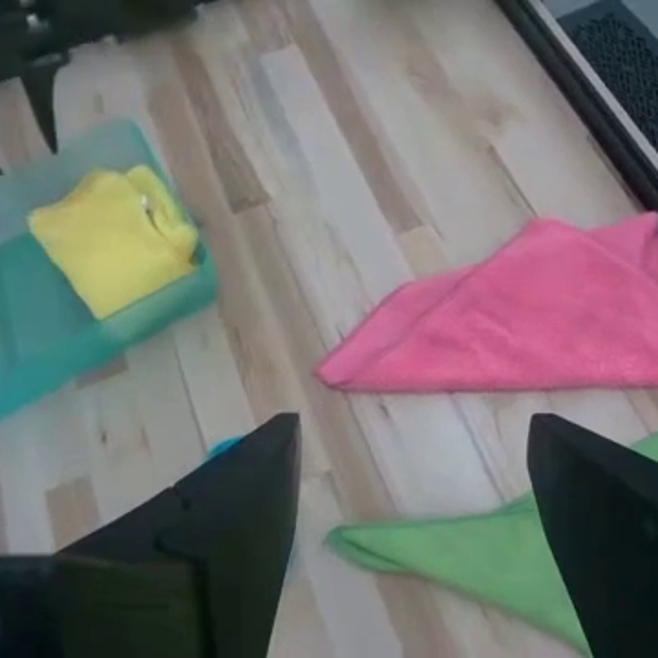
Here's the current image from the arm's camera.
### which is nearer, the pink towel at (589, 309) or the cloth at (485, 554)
cloth

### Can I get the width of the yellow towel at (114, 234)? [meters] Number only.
0.109

